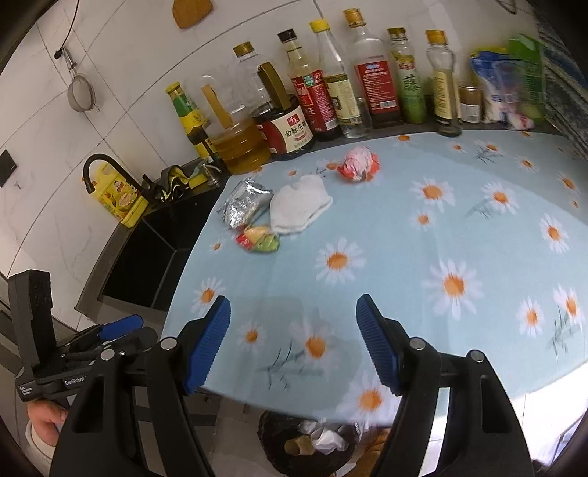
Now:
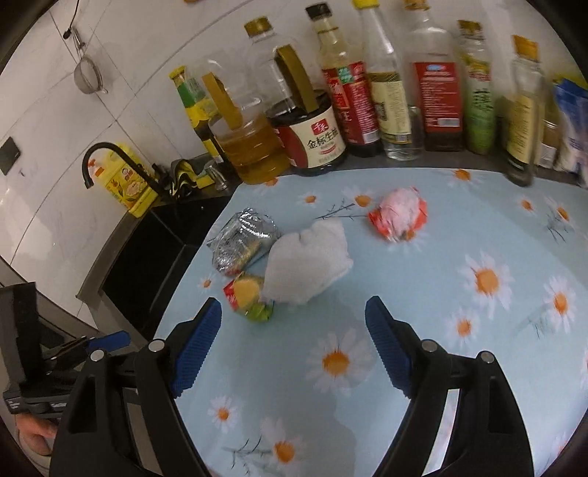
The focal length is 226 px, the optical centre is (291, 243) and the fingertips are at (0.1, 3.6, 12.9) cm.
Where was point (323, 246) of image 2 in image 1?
[310, 188]
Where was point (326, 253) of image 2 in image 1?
[313, 192]
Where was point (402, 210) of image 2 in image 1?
[359, 158]
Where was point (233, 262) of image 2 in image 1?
[242, 216]
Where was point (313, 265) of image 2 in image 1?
[306, 200]
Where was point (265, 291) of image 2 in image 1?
[273, 225]
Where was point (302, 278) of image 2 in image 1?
[299, 210]
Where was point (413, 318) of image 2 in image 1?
[384, 223]
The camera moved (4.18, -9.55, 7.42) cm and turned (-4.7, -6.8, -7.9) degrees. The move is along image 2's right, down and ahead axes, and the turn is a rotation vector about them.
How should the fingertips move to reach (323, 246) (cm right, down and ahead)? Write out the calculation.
In image 1: (310, 188)
Lens distortion: small
Without the rotation = (310, 188) rotated by (4.7, 6.8, 7.9) degrees = (347, 172)
Shift in y = 172 − 246 = -74 px
Pixels from centre = 172 − 243 = -71 px
Depth = (focal length × move down − pixels from centre × move ahead) ÷ shift = (226 × (-9.55) − (-71) × 7.42) ÷ (-74) = (-2158.3 − (-526.82)) ÷ (-74) = -1631.48 ÷ (-74) = 22.0 cm
Right of the camera = (x − centre x) × depth ÷ focal length = (323 − 291) × 22.0 ÷ 226 = 3.1 cm
Down from the camera = (y − centre y) × depth ÷ focal length = (246 − 243) × 22.0 ÷ 226 = 0.3 cm
Offset = (right, down, depth) − fingertips = (3.1, 0.3, 22.0) − (0.1, 3.6, 12.9) = (3.0, -3.3, 9.1) cm
Between the fingers? no
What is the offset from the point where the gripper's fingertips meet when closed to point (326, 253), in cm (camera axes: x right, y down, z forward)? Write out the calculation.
In image 1: (313, 192)
Lens distortion: small
Without the rotation = (313, 192) rotated by (4.7, 6.8, 7.9) degrees = (350, 176)
Shift in y = 176 − 253 = -77 px
Pixels from centre = 176 − 243 = -67 px
Depth = (focal length × move down − pixels from centre × move ahead) ÷ shift = (226 × (-9.55) − (-67) × 7.42) ÷ (-77) = (-2158.3 − (-497.14)) ÷ (-77) = -1661.16 ÷ (-77) = 21.6 cm
Right of the camera = (x − centre x) × depth ÷ focal length = (326 − 291) × 21.6 ÷ 226 = 3.3 cm
Down from the camera = (y − centre y) × depth ÷ focal length = (253 − 243) × 21.6 ÷ 226 = 1.0 cm
Offset = (right, down, depth) − fingertips = (3.3, 1.0, 21.6) − (0.1, 3.6, 12.9) = (3.2, -2.6, 8.7) cm
Between the fingers? no
